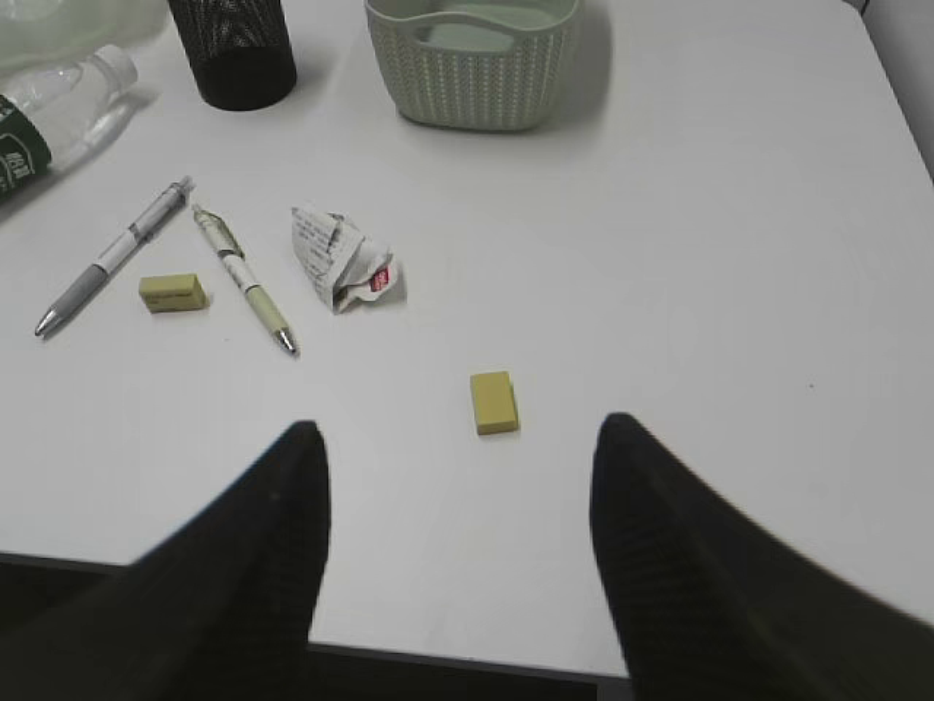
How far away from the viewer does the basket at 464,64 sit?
48.0 centimetres
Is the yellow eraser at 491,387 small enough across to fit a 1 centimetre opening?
nope
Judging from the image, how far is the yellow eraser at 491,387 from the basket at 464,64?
22.9 centimetres
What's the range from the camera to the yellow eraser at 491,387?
38.4 centimetres
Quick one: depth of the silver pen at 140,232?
46.6 centimetres
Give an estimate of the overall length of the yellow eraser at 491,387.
3.3 centimetres
